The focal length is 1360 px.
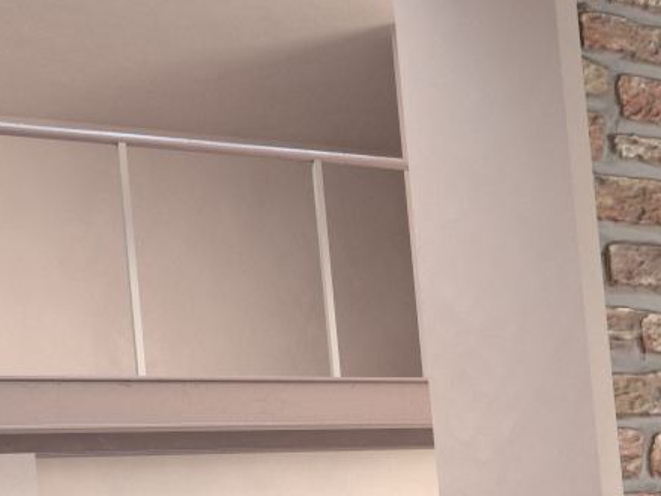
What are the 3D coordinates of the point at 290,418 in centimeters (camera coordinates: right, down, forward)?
(-17, 69, 565)

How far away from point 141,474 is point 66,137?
1477mm

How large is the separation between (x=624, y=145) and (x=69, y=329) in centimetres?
645

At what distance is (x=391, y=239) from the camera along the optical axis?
917cm

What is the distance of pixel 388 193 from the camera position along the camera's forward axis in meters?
9.26

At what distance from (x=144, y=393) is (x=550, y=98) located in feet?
12.4

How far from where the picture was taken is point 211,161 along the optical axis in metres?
8.72

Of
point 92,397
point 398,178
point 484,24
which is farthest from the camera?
point 398,178

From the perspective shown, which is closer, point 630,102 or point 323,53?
point 630,102

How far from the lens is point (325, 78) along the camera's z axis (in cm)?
812

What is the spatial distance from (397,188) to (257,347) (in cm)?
153

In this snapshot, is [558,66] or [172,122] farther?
[172,122]

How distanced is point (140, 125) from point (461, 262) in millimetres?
6693

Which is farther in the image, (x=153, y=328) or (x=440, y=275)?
(x=153, y=328)

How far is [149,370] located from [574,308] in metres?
6.56

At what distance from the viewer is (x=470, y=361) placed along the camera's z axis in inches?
77.5

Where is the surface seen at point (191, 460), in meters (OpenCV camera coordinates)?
(-0.63, 0.94, 6.15)

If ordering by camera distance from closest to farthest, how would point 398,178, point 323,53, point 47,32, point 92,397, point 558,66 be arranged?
point 558,66 → point 92,397 → point 47,32 → point 323,53 → point 398,178

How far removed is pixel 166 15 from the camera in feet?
23.7

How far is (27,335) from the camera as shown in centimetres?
787

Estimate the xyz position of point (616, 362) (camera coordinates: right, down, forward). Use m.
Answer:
(0.37, 0.14, 1.76)

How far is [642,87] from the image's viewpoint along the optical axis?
1889mm

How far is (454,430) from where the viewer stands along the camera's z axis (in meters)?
2.00
